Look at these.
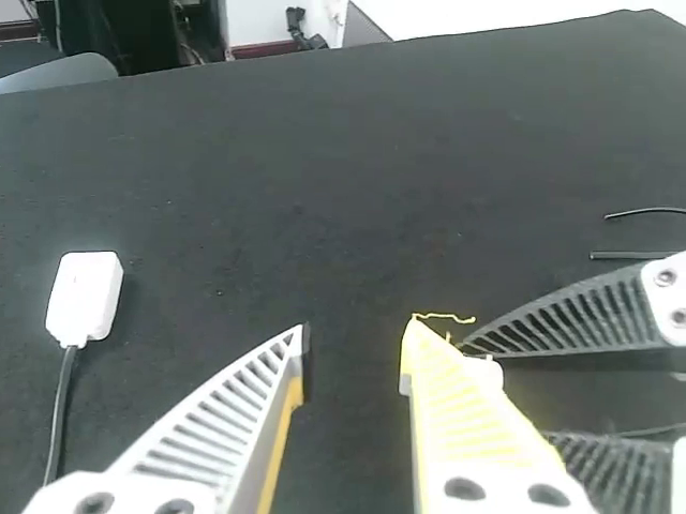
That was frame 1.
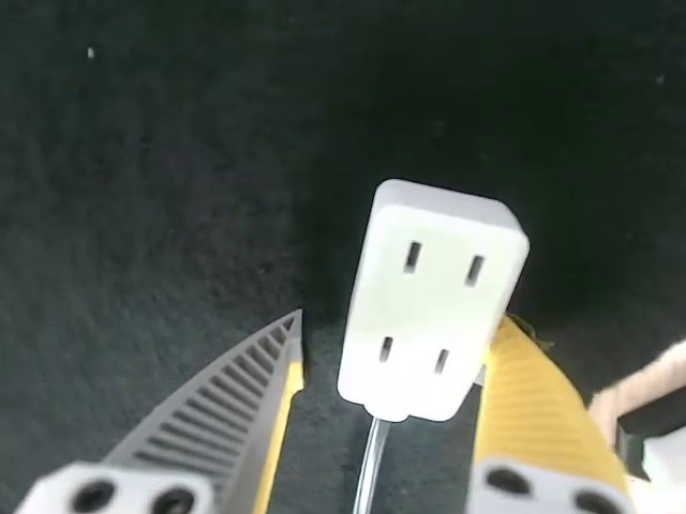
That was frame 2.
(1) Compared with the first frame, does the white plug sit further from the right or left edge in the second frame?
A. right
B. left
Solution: B. left
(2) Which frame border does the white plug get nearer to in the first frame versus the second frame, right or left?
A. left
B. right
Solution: A. left
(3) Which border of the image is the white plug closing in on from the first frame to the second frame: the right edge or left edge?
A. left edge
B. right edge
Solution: B. right edge
